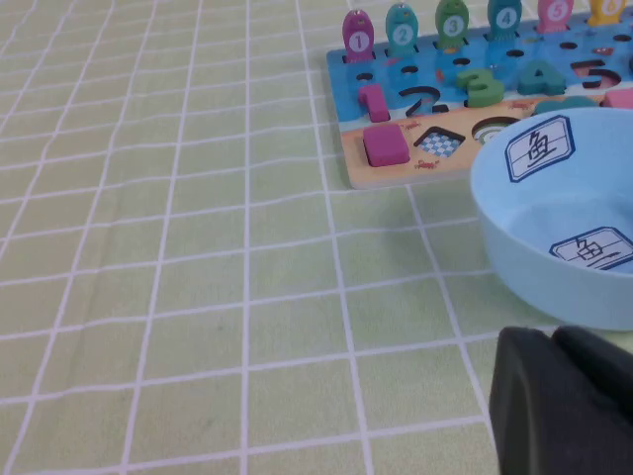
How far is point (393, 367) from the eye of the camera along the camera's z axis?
25.9 cm

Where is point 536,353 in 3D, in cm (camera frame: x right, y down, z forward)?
(3.6, 1.8, 9.9)

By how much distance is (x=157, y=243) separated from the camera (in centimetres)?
34.0

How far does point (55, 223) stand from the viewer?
0.368 m

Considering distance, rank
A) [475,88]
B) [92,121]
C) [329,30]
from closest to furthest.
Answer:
[475,88], [92,121], [329,30]

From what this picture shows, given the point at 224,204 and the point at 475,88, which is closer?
the point at 224,204

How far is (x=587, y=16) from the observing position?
0.473 meters

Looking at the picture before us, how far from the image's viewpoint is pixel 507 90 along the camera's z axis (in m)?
0.408

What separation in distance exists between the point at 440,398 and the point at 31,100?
0.423 m

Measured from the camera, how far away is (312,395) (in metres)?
0.255

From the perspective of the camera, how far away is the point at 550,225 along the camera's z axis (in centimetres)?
31.0

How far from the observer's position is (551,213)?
0.315 m

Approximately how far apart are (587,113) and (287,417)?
0.684 feet

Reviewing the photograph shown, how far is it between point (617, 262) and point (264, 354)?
0.560 feet

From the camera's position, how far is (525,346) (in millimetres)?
102

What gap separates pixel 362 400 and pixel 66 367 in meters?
0.140

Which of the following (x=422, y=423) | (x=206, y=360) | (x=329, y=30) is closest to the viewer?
(x=422, y=423)

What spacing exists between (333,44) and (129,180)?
8.63 inches

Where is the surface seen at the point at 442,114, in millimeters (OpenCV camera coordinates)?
(82, -85, 396)

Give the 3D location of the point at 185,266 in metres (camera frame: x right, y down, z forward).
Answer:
(-0.071, 0.012, 0.324)

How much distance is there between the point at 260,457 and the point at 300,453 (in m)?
0.016

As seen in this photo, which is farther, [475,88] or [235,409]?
[475,88]

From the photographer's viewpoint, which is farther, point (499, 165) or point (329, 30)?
point (329, 30)
